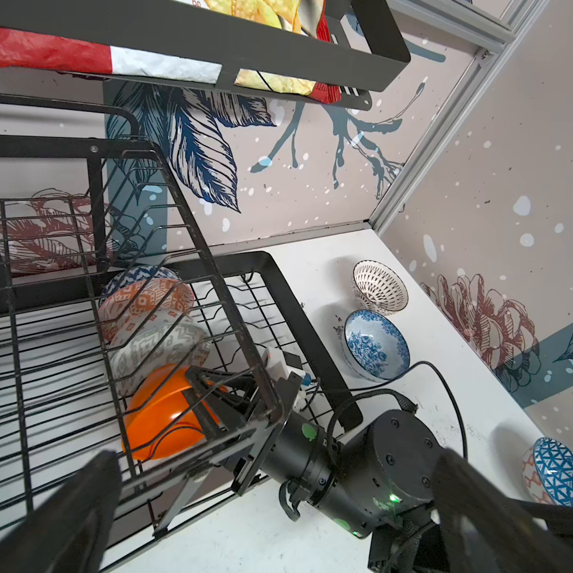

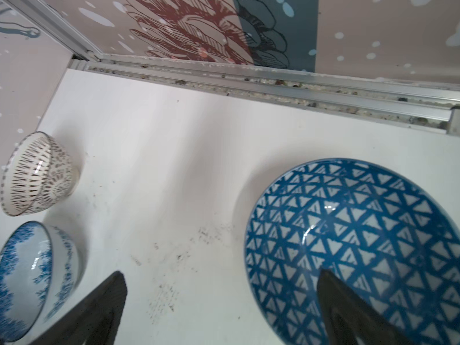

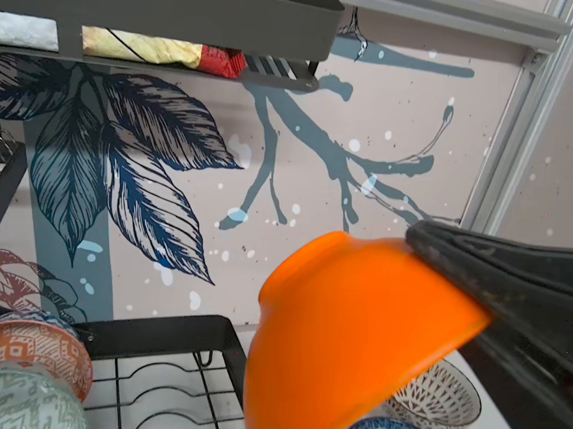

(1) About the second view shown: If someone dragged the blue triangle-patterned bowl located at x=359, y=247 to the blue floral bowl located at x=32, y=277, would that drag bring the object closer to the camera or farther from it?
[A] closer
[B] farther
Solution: [B] farther
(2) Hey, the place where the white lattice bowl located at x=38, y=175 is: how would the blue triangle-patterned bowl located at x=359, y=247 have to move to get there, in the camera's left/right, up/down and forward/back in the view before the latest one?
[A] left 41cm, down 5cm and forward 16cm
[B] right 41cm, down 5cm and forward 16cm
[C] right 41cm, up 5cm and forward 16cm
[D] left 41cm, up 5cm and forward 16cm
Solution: [D] left 41cm, up 5cm and forward 16cm
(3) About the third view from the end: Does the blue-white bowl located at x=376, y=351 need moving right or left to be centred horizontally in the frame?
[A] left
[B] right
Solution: [A] left
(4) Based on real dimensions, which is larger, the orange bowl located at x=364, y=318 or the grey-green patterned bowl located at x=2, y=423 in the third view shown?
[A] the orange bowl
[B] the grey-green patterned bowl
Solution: [B] the grey-green patterned bowl
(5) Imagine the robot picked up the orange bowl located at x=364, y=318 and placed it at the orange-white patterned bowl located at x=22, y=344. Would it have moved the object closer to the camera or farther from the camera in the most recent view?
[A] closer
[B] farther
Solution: [B] farther
